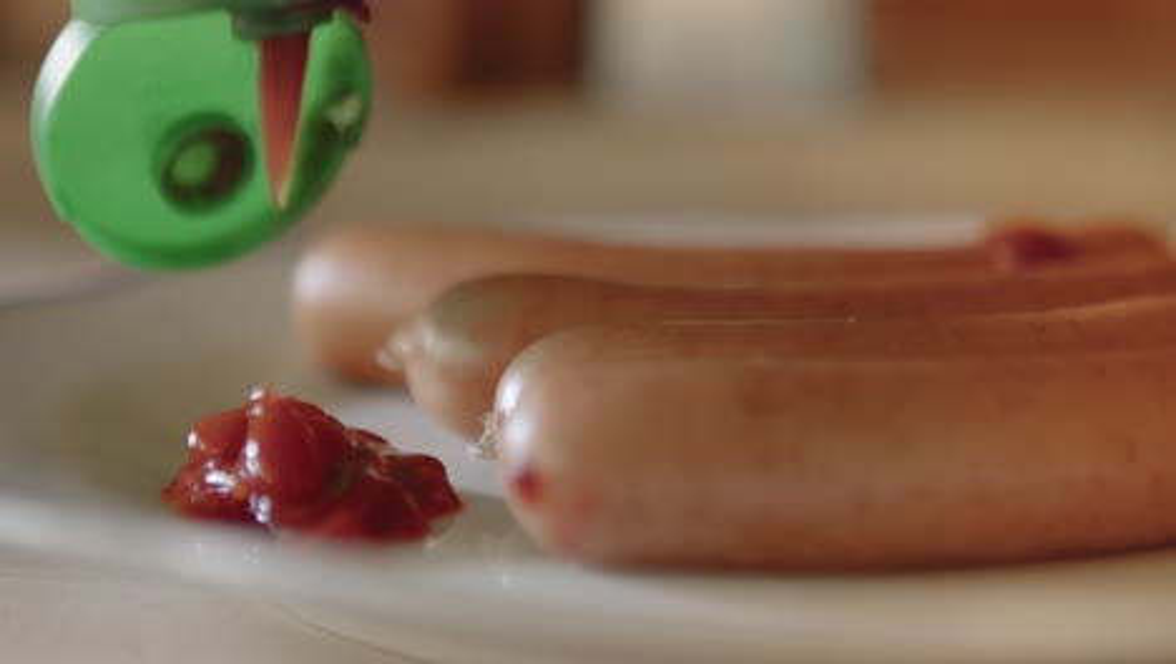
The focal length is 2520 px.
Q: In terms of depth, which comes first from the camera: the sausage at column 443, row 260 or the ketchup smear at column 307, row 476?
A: the ketchup smear
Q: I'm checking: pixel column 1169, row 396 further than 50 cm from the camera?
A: no
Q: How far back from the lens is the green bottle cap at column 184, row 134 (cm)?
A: 32.7 cm
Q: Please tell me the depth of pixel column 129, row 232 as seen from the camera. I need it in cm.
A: 32.8 cm
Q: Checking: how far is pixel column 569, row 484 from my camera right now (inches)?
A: 11.1 in
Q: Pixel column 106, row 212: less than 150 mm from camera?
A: no
